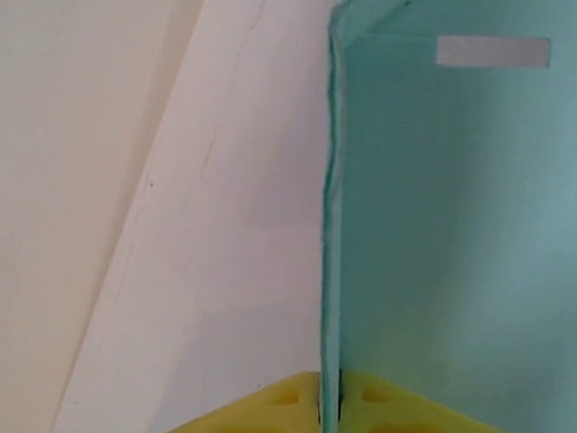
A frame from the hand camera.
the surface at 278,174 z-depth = 0.255 m.
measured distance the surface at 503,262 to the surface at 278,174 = 0.132 m.
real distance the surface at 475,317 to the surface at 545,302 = 0.023 m.
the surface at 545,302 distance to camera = 0.149 m.
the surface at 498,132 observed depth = 0.154 m.
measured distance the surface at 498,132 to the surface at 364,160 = 0.049 m.
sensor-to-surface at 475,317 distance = 0.159 m.
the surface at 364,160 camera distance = 0.179 m.
